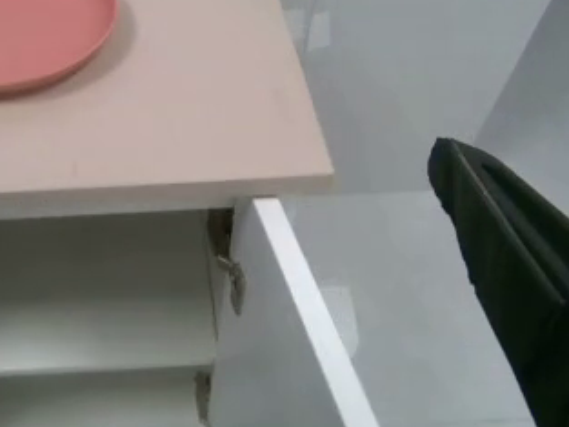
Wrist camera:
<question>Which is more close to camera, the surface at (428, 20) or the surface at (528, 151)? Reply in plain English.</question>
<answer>When the surface at (428, 20) and the surface at (528, 151) are compared by distance to the camera, the closer is the surface at (428, 20).</answer>
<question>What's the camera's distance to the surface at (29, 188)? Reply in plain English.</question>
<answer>The distance from the camera to the surface at (29, 188) comes out to 351 mm.</answer>
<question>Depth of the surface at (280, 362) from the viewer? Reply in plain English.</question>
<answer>The camera sees the surface at (280, 362) at a depth of 422 mm.</answer>
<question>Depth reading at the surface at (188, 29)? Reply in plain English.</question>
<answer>In camera coordinates, the surface at (188, 29) has a depth of 454 mm.</answer>
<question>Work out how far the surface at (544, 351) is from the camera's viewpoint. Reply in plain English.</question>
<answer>The range from the camera to the surface at (544, 351) is 100 mm.</answer>
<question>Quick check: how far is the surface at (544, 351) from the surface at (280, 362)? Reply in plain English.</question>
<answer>A string stretched from the surface at (544, 351) to the surface at (280, 362) would measure 335 mm.</answer>
